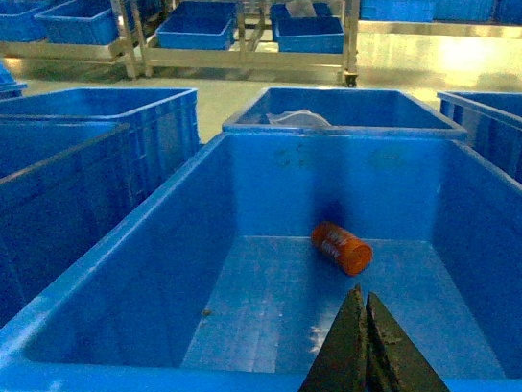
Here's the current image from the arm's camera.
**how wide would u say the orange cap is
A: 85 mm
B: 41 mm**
B

